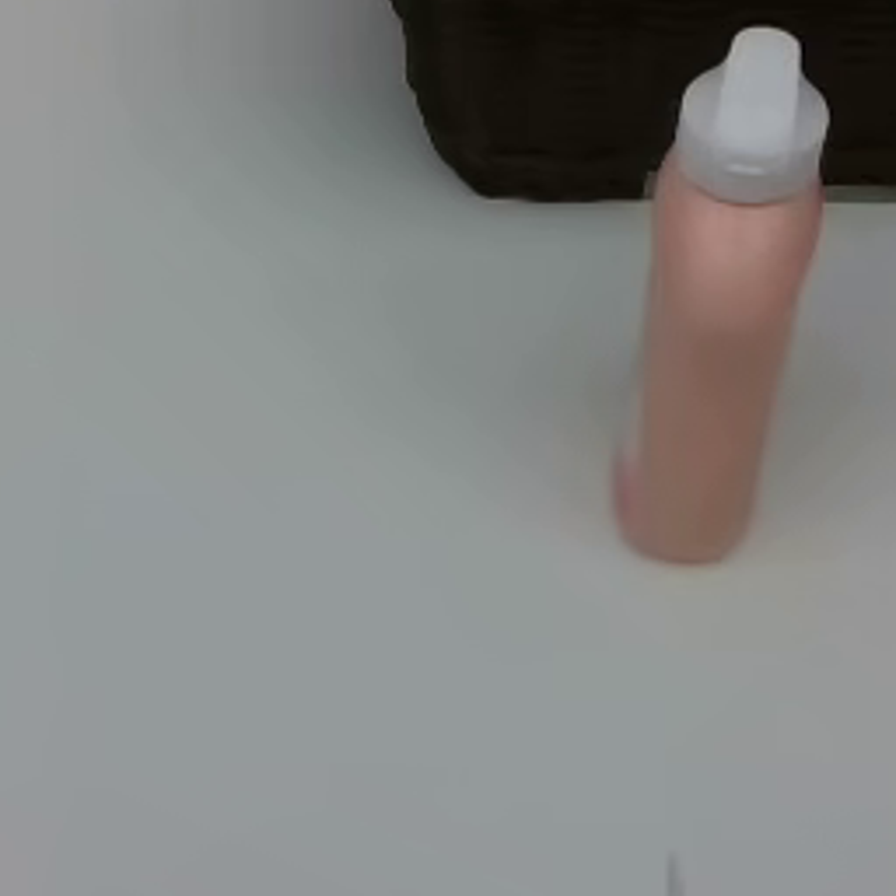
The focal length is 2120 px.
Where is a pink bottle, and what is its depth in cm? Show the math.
Location: (736, 187)
Edge pixels: (648, 285), (797, 305)
Size in the image = √((797 - 648)² + (305 - 285)²) = 150 px
True size ≈ 2.9 cm
Depth = focal length × true size / size in the image = 2120 × 2.9 / 150 = 41.0 cm
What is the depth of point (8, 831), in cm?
42.1
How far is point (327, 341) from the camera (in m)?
0.51
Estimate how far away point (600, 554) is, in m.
0.47
